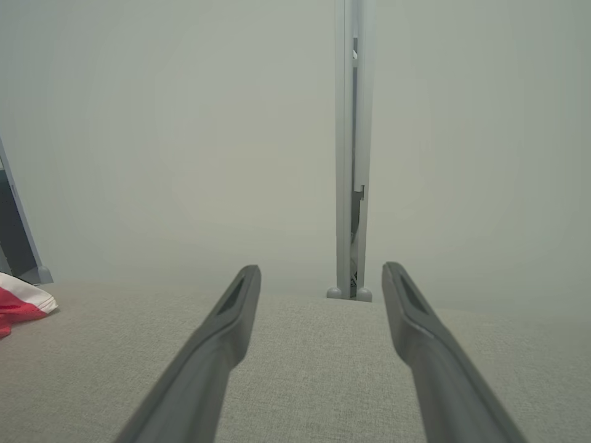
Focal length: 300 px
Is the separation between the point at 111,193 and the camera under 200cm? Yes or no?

yes

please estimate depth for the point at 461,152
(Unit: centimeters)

60.1cm

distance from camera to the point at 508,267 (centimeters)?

62.5cm

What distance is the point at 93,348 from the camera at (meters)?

0.358m

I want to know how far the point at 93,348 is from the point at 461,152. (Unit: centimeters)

68.6cm

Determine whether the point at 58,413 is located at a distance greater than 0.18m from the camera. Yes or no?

yes

